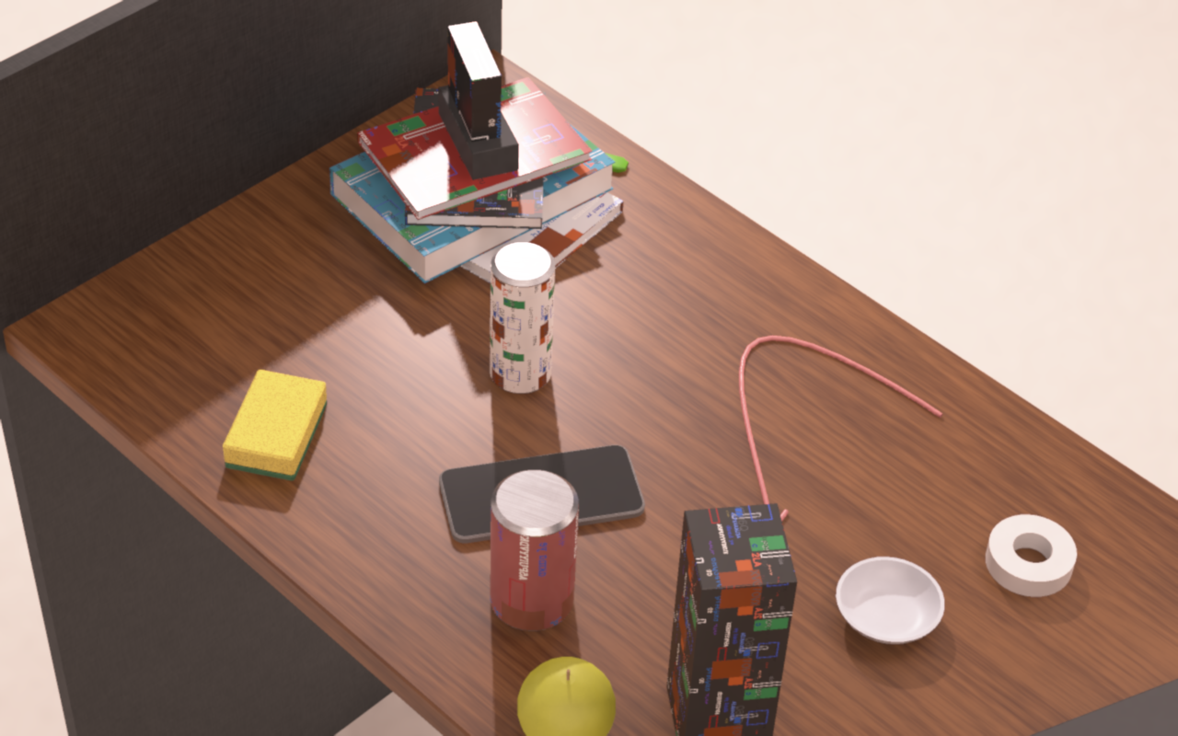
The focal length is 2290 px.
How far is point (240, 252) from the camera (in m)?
2.075
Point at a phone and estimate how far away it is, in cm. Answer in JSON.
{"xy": [583, 468], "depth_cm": 189.4}
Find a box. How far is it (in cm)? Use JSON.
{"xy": [730, 621], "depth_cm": 158.3}
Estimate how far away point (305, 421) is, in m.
1.893
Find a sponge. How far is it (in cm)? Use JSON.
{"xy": [275, 425], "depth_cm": 188.9}
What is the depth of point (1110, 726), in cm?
172.4
